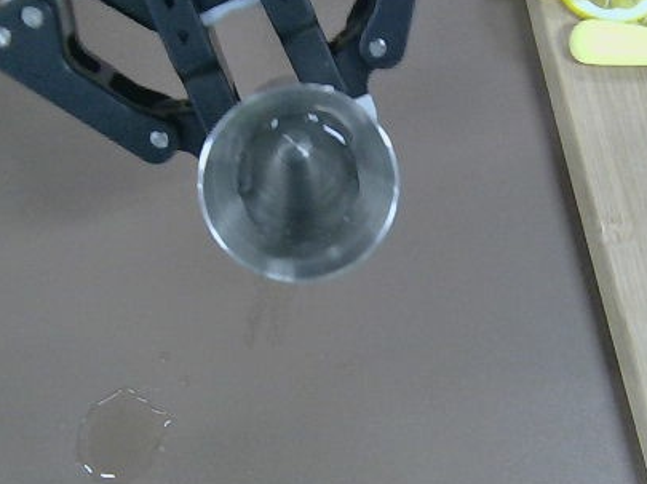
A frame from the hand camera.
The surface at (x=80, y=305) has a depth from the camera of 37.5 cm.
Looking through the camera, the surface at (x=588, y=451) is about 37.1 cm away.
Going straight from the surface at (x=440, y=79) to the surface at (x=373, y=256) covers 10.3 cm.
